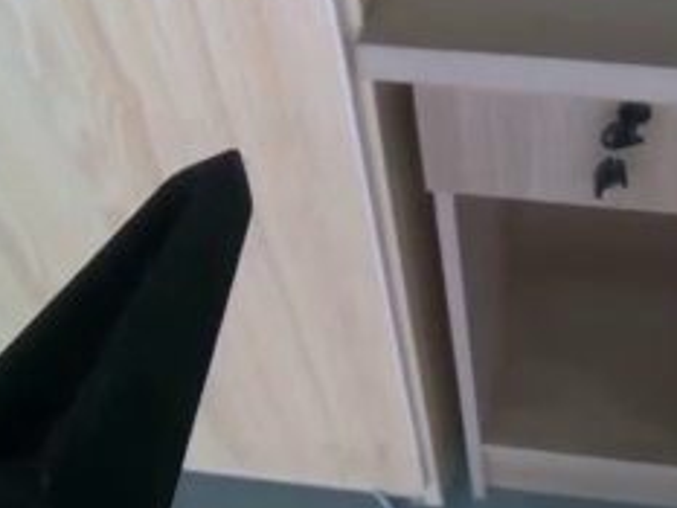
The point at (629, 419) from the point at (376, 181), distance, in inches? Roughly is fine. Return JSON.
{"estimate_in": 19}

The point at (524, 59) from the point at (312, 123), distance, in inches? Roughly is fine. Return JSON.
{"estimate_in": 6}

The point at (236, 213) from the point at (620, 338), distance, in inches? Roughly is fine. Return JSON.
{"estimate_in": 39}

Which is at a greater distance from the camera, the point at (312, 123) or the point at (629, 419)? Return JSON.
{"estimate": "point at (629, 419)"}

Of the point at (376, 181) and the point at (524, 59), is the latter farther from the camera? Return JSON.
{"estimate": false}

the depth at the point at (236, 213), in inches? Roughly is fine. Return JSON.
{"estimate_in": 5}

